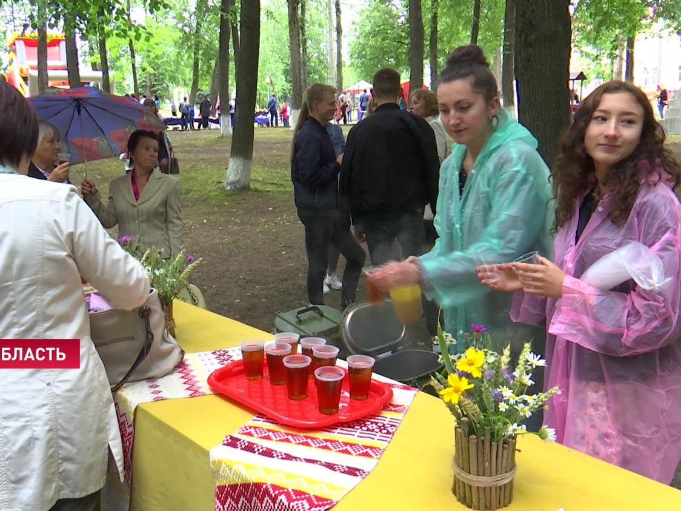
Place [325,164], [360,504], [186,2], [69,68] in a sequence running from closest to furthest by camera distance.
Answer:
1. [360,504]
2. [325,164]
3. [69,68]
4. [186,2]

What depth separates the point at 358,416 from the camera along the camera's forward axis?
1.88m

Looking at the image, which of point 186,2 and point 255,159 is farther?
point 186,2

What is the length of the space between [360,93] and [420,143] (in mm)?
40873

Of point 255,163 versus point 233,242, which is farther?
point 255,163

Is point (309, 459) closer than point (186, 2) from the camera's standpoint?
Yes

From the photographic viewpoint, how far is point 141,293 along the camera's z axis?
200 cm

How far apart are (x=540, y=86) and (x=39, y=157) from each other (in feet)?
12.6

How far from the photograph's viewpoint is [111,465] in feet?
7.16

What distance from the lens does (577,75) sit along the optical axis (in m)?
22.9

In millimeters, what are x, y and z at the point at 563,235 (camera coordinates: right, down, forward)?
(714, -64, 2042)

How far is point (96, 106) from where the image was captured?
3.86 metres

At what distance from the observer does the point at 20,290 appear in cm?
173

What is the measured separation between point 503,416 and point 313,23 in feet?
156

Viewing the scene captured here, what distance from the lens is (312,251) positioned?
5.13 m

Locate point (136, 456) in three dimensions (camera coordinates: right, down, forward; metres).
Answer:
(-0.70, 0.69, 2.13)

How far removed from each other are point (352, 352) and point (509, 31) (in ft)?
43.8

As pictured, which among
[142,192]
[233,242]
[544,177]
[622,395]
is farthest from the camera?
[233,242]

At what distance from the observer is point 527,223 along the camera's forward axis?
85.9 inches

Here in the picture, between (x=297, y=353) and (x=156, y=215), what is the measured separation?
6.29 feet

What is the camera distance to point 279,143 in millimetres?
20863

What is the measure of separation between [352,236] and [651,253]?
357 cm

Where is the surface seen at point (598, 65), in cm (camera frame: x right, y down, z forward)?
(1470, -1086, 3644)
